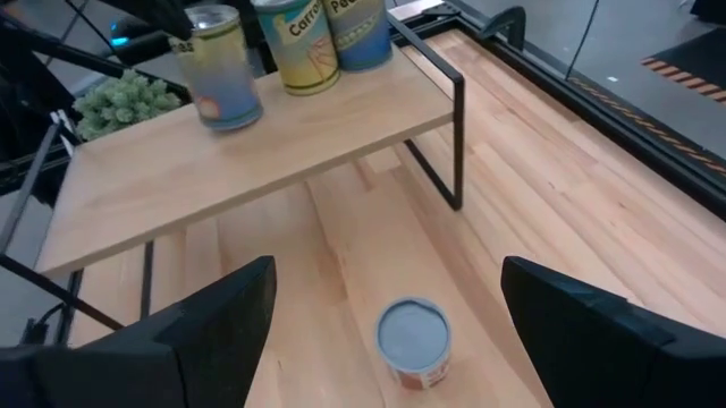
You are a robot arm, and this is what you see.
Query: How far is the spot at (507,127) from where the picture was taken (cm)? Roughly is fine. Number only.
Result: 53
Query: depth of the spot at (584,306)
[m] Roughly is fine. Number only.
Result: 0.07
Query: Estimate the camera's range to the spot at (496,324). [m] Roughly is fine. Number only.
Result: 0.35
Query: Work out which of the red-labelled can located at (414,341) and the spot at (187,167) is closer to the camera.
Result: red-labelled can located at (414,341)
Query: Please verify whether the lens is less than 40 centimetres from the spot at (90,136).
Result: No.
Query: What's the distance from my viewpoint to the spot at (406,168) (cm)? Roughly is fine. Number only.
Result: 51
